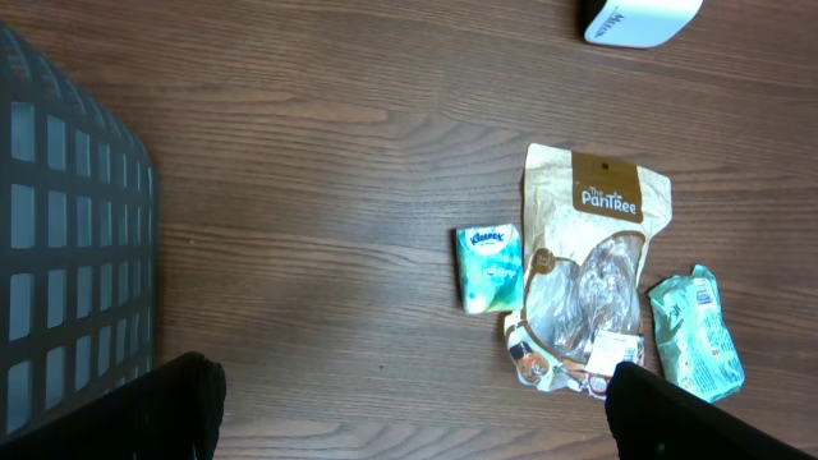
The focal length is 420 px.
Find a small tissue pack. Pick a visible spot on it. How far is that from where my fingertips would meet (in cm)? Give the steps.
Where the fingertips would meet: pixel (407, 377), depth ≈ 9.5 cm
Small tissue pack: pixel (490, 267), depth ≈ 36.1 cm
Forward = object depth - fingertip depth = 36.1 - 9.5 = 26.6 cm
Right of the fingertips ≈ 6.9 cm
Down from the fingertips ≈ -0.2 cm
Straight-line distance = √(forward² + right² + down²) = √(26.6² + 6.9² + (-0.2)²) = 27.5 cm
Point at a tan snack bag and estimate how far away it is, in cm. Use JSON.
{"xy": [591, 256], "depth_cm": 37.6}
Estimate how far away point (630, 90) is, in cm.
42.0
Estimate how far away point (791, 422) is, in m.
0.43
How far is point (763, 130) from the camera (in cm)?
44.2
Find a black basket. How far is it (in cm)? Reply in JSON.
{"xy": [64, 256], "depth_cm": 20.1}
